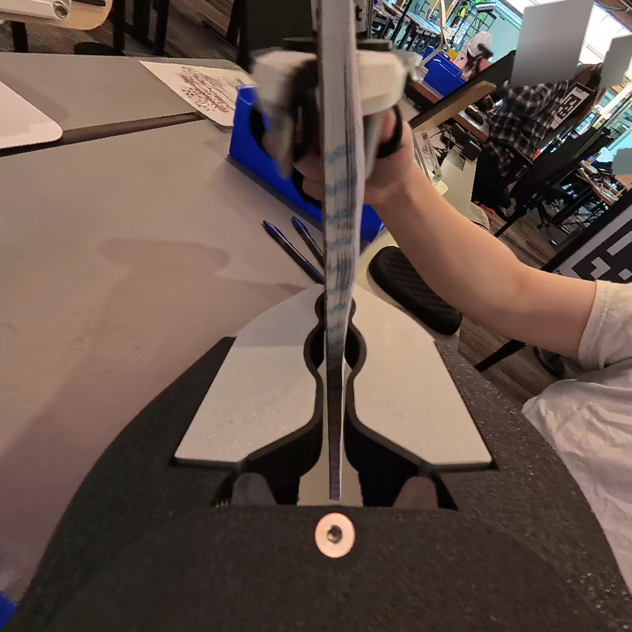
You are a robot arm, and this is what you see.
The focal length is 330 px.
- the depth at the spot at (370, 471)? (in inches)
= 2.9
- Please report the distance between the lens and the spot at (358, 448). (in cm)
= 7.2
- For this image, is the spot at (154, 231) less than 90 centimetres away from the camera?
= yes
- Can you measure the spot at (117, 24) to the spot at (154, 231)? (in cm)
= 197.0
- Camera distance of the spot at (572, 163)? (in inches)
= 66.2
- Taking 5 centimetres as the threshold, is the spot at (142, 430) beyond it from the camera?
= yes
